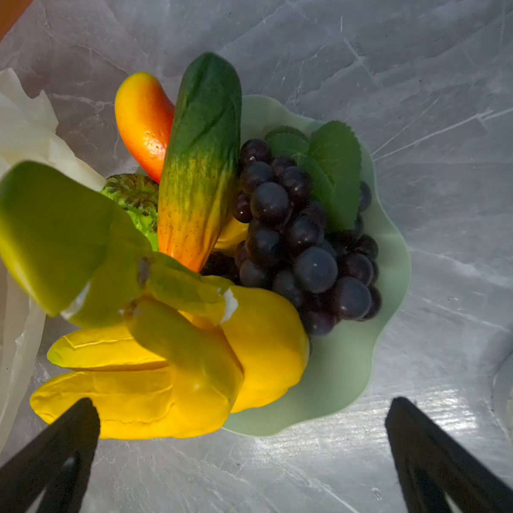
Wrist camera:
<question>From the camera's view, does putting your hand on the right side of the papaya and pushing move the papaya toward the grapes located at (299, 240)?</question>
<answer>no</answer>
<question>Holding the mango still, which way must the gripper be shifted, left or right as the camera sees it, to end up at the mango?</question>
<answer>left</answer>
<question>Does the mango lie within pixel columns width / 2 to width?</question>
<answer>no</answer>
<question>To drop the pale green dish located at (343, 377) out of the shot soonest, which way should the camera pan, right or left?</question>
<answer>left</answer>
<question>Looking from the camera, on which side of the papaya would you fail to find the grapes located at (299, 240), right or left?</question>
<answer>left</answer>
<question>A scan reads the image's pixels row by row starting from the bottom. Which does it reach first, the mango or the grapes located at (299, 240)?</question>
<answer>the grapes</answer>
